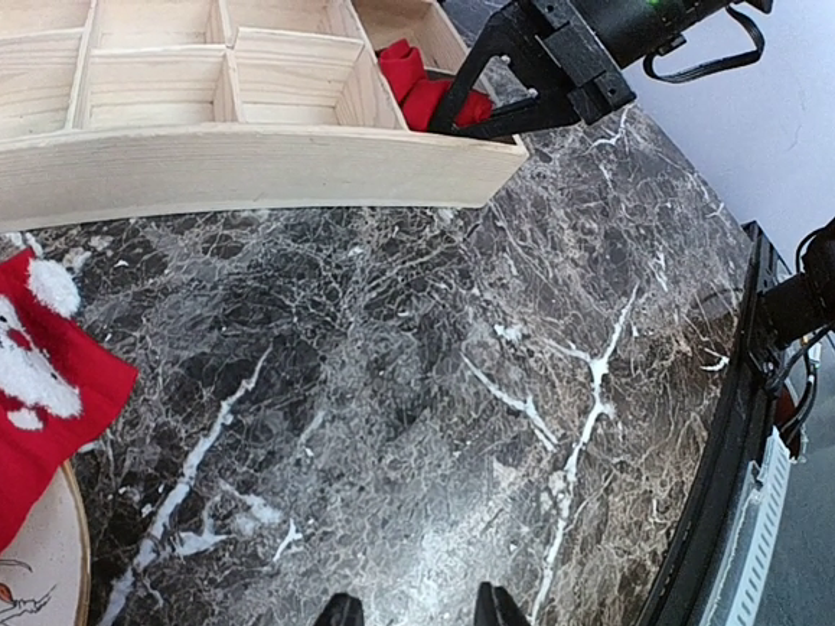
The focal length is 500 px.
**Question:** Quick check: if the gripper pushes 40cm straight ahead, do the fingertips go beyond the wooden divided tray at (108, 108)?
**Answer:** Yes

**Question:** Holding the wooden divided tray at (108, 108) in place, does the gripper have to shift left to align with it horizontally?
**Answer:** Yes

